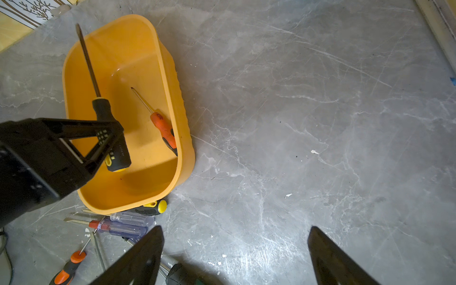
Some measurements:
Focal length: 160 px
The axial distance from the jaws to the orange-handled screwdriver near (164, 128) is 0.174 m.
The axial distance from the jaws to the black-and-yellow screwdriver near (101, 109) is 0.150 m.
For a straight-on approach to the black-and-yellow screwdriver near (101, 109), shift the end effector 0.178 m to the left and 0.029 m up.
In the left-right direction, the orange-handled screwdriver near (164, 128) is displaced from the claw by 0.106 m to the left.
